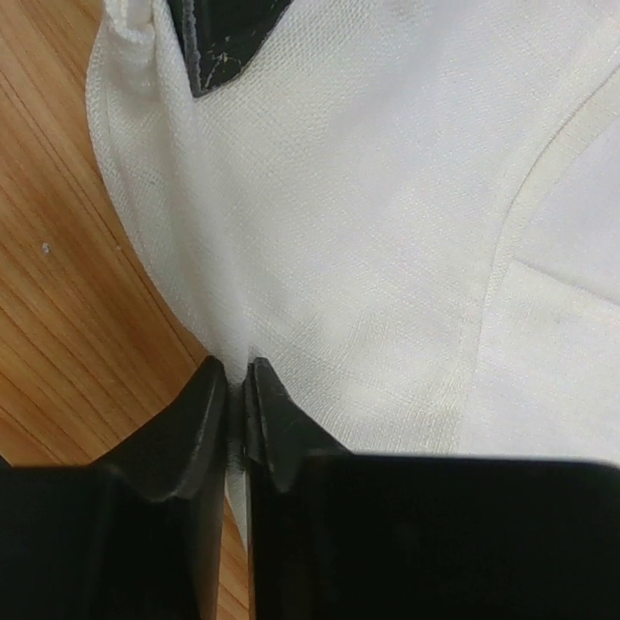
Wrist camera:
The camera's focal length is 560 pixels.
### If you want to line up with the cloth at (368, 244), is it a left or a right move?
Right

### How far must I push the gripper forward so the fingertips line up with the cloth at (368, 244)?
Approximately 3.4 centimeters

